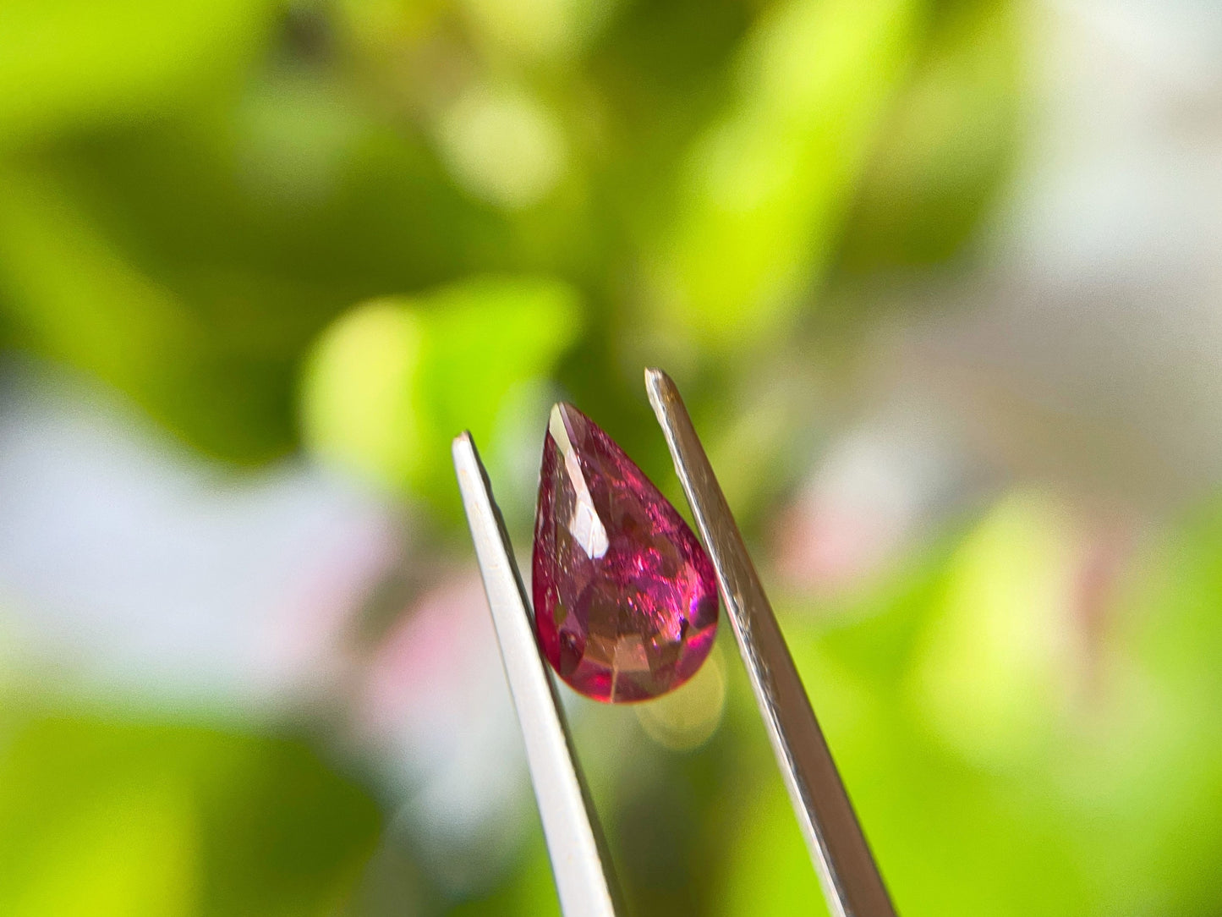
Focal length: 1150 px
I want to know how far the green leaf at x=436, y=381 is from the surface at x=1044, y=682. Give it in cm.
6 cm
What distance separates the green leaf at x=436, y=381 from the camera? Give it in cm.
11 cm
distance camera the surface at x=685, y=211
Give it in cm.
13 cm
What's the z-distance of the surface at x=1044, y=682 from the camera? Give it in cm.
10 cm
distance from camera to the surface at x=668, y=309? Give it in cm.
14 cm
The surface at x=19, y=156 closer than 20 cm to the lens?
yes
